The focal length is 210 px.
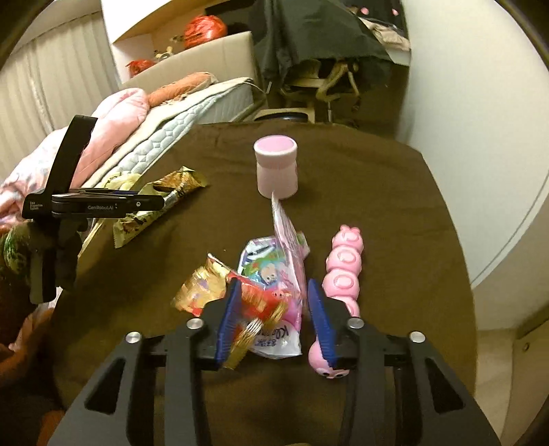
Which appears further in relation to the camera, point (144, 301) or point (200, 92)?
point (200, 92)

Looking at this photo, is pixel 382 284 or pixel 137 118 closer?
pixel 382 284

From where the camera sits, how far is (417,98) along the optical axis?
778mm

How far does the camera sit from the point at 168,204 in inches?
10.24

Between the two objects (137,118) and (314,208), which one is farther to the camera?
(137,118)

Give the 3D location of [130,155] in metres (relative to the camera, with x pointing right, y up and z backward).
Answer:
(-0.433, 0.225, -0.502)

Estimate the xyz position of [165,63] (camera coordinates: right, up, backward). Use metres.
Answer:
(-0.840, 1.282, -1.082)

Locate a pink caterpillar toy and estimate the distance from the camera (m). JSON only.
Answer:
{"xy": [343, 274], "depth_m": 0.171}

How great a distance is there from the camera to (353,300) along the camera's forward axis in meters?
0.156

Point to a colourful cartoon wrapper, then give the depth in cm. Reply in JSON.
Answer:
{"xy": [264, 264], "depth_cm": 18.3}

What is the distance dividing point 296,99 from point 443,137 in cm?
109.0

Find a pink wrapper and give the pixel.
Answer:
[288,240]

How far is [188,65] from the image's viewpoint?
1.072 metres

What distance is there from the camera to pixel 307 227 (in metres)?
0.236

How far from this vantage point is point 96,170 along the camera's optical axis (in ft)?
1.541

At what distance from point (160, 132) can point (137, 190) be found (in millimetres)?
397

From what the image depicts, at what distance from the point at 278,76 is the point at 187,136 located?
31.33 inches

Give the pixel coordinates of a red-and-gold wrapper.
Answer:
(219, 288)

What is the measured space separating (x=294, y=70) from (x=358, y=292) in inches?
44.07

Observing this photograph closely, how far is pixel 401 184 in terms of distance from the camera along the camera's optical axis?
0.275 meters

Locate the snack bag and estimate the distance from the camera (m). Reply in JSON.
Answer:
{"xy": [176, 192], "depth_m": 0.266}

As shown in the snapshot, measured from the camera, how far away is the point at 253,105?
114.8 cm
